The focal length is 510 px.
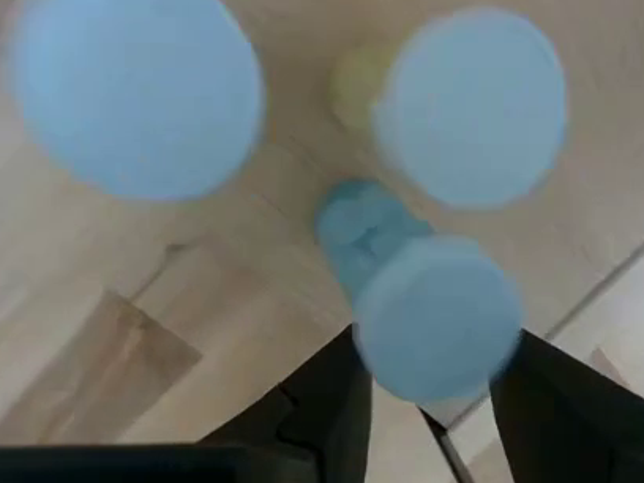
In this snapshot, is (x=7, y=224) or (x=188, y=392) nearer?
(x=7, y=224)

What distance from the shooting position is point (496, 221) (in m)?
0.193

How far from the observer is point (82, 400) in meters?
0.187

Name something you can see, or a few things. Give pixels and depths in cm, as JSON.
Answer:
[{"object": "small white-capped bottle", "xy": [436, 314], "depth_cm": 8.0}]

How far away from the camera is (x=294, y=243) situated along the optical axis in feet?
0.596

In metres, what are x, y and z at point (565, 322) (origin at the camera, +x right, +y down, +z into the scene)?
(0.109, 0.036, 0.215)

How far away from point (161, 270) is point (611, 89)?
17.6 cm

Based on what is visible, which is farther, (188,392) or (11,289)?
(188,392)

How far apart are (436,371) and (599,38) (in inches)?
6.21

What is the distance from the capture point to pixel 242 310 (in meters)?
0.187

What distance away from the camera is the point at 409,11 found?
0.536ft

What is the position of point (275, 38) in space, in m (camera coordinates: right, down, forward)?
(-0.014, -0.062, 0.160)

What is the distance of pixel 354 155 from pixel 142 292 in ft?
0.278

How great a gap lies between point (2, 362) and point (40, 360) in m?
0.011

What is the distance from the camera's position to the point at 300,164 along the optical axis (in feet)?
0.568

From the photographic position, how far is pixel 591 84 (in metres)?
0.181

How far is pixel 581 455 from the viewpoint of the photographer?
0.198ft

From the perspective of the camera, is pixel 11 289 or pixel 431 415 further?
pixel 431 415
